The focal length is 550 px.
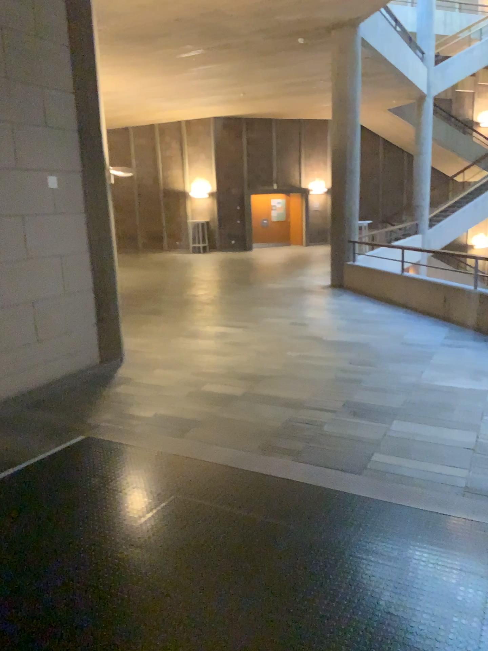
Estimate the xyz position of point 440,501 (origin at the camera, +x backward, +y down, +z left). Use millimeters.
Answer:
(-3051, 1022, -1101)

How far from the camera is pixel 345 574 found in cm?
239

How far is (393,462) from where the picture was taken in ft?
11.5

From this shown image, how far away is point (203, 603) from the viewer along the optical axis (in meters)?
2.23

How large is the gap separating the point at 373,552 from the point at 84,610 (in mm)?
1309

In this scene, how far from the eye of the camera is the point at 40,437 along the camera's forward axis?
4074mm

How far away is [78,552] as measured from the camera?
2568mm

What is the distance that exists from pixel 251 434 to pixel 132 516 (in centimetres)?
131

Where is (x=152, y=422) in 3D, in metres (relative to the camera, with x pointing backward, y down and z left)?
(-4.28, 0.81, 0.71)

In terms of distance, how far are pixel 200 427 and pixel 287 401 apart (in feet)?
2.84

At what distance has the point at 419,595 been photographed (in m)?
2.26

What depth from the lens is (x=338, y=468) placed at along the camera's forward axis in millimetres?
3465

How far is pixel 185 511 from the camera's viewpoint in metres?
2.94

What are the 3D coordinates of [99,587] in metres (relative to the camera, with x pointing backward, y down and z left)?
(-2.33, 1.15, 0.61)

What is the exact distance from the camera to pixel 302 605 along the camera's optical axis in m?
2.21
